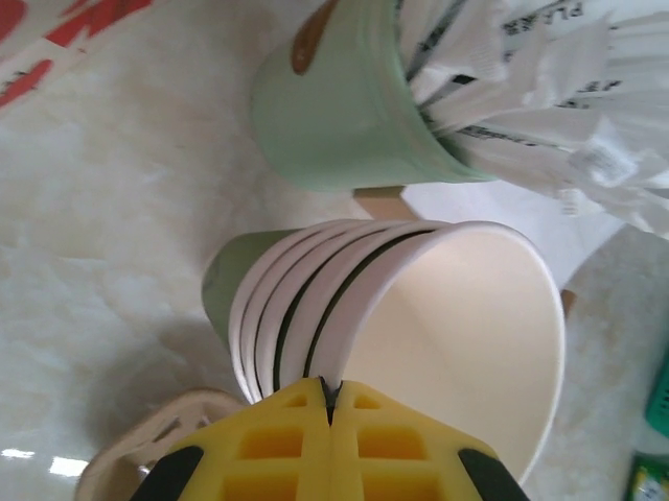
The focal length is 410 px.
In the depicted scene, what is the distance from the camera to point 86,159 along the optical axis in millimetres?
231

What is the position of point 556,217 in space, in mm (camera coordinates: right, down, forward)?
(200, -32, 356)

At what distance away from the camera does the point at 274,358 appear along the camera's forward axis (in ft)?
0.386

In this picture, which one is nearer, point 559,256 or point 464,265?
point 464,265

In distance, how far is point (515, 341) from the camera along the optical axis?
0.457ft

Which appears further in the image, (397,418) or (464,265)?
(464,265)

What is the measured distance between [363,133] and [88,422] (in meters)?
0.233

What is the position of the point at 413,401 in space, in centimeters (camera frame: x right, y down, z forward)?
(3.4, 5.8, 16.0)

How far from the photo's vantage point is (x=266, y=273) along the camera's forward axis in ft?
0.470

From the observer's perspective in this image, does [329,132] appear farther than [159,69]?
No

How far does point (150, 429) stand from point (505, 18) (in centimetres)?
24.5

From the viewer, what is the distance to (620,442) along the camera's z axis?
1.784 feet

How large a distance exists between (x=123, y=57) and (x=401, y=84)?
7.11 inches

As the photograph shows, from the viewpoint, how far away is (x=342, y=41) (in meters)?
0.161

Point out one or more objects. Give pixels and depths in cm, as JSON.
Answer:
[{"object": "stacked cream-rimmed paper cups", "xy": [460, 313], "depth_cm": 15.5}]

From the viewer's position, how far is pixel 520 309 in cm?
13.5

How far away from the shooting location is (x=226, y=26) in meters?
0.257

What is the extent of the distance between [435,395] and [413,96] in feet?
0.360
